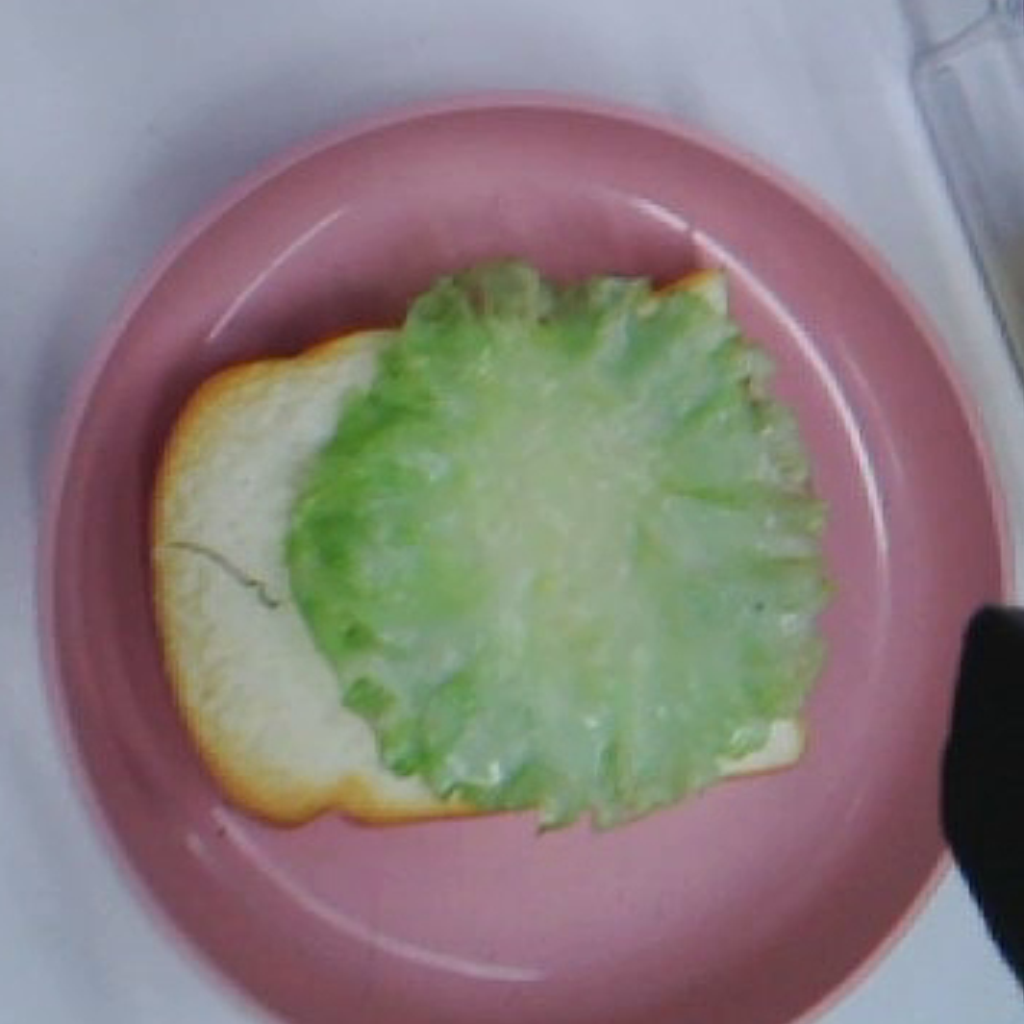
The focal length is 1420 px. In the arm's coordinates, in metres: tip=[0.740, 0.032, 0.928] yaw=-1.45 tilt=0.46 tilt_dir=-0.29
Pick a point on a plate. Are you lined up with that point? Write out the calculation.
Plate: pixel (494, 956)
Spot straight below the gripper: (201, 544)
Offset right in the image: about 0.066 m
Offset up in the image: about -0.089 m
Image right, in the arm's axes = (cos(yaw), sin(yaw)) = (cos(-1.45), sin(-1.45)) = (0.121, -0.993)
Image up, in the arm's axes = (-sin(yaw), cos(yaw)) = (0.993, 0.121)
Move = offset right * image right + offset up * image up = 0.066 * (0.121, -0.993) + (-0.089) * (0.993, 0.121) = (-0.080, -0.076) m
New position = tip + move = (0.740, 0.032) + (-0.080, -0.076) = (0.660, -0.044) m
Distance to move = sqrt((-0.080)^2 + (-0.076)^2) = 0.110 m
Lined up (within 0.02 m)? 0.110 >= 0.02, so no
